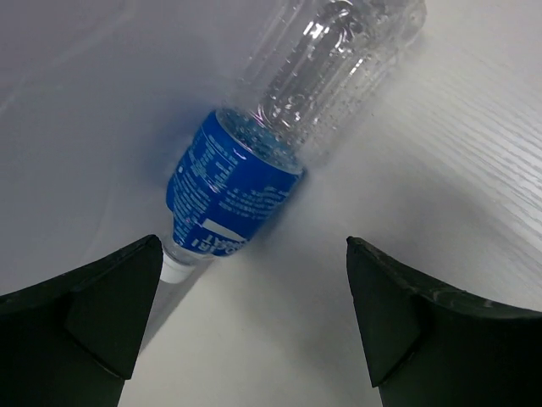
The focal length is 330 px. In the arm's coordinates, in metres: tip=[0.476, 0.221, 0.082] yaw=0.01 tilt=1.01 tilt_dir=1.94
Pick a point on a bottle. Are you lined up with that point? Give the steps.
Bottle: pixel (324, 52)
Where the gripper would land if lowered straight down: (307, 237)
Gap right in the image ≈ 0.017 m
Gap up in the image ≈ 0.103 m
Image right, in the arm's axes = (cos(yaw), sin(yaw)) = (cos(0.01), sin(0.01)) = (1.000, 0.010)
Image up, in the arm's axes = (-sin(yaw), cos(yaw)) = (-0.010, 1.000)
Move = gap right · image right + gap up · image up = 0.017 · (1.000, 0.010) + 0.103 · (-0.010, 1.000) = (0.016, 0.103) m
Target = tip + move = (0.476, 0.221) + (0.016, 0.103) = (0.492, 0.324) m
Length of the move = √(0.016² + 0.103²) = 0.104 m
Lined up (within 0.02 m)? 0.104 ≥ 0.02, so no
